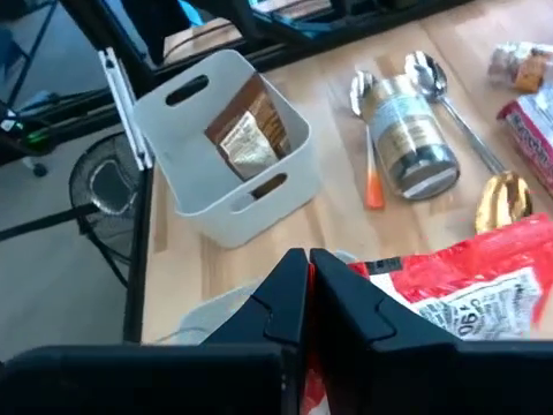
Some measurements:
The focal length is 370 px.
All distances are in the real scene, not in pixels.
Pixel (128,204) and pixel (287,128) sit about 91.4 centimeters from each other.
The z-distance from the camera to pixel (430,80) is 39.8 centimeters.
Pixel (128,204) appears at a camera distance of 115.4 centimeters.
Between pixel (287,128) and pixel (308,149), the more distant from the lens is pixel (287,128).
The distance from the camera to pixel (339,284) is 8.3 centimeters.
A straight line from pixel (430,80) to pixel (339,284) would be 38.0 centimeters long.
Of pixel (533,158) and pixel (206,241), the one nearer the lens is pixel (533,158).
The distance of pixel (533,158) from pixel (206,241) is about 30.8 centimeters.
